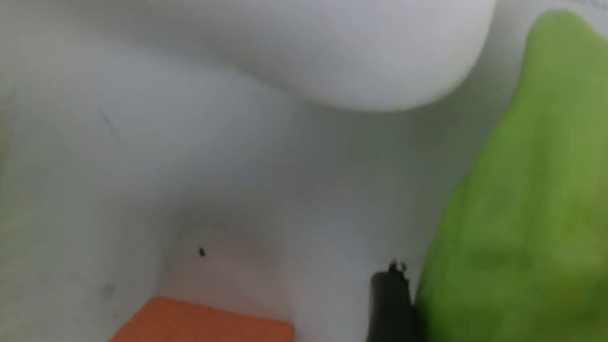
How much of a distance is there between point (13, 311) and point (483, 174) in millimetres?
121

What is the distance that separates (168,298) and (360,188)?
0.05 meters

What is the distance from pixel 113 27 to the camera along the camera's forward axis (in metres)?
0.13

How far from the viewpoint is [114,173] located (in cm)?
14.2

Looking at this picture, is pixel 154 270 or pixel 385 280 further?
pixel 154 270

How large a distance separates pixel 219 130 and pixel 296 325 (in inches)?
1.83

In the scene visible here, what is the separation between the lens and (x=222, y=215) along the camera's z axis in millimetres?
139

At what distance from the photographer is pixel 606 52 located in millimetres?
96

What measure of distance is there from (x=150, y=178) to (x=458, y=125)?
0.218 ft

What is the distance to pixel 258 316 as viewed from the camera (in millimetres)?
144

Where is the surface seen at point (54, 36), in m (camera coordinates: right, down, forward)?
(-0.053, -0.029, 0.136)

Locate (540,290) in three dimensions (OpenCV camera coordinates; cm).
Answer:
(3.1, 1.6, 8.4)

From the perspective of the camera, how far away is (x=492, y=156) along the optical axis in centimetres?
9.6

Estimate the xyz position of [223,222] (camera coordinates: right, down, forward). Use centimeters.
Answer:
(-1.8, 1.1, 13.9)

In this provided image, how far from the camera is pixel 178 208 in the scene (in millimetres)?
141

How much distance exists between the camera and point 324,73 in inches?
4.96

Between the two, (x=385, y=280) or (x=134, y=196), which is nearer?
(x=385, y=280)

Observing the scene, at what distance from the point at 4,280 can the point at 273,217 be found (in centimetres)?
7.1

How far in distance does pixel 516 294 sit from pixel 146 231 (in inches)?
3.40

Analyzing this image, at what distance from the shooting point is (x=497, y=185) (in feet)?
0.31

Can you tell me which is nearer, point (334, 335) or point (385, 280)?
point (385, 280)
